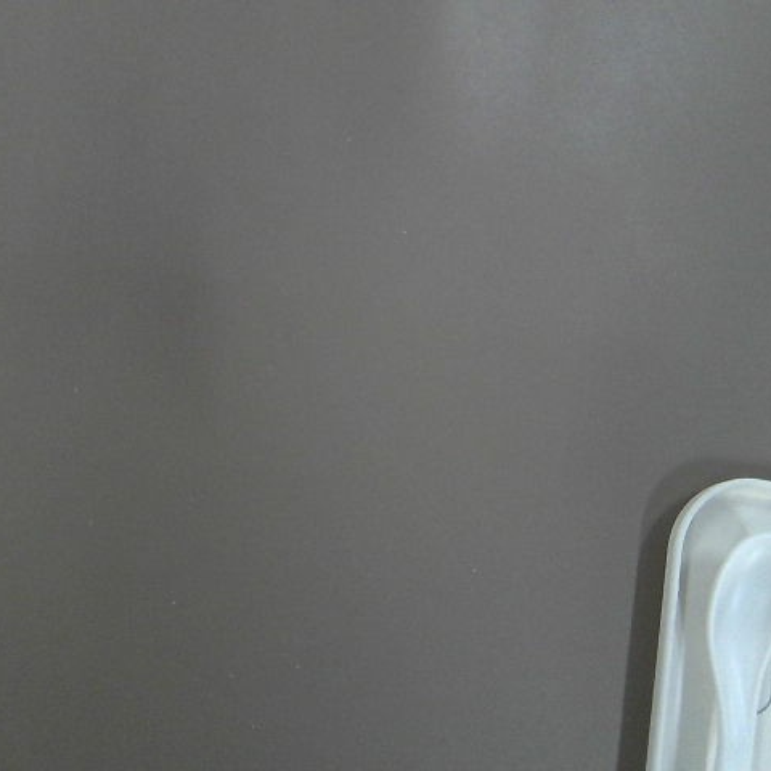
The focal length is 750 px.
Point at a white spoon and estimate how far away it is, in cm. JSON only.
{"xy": [757, 579], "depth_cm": 30.8}
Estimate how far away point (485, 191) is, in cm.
32.5
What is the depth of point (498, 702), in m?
0.30
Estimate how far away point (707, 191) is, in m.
0.34
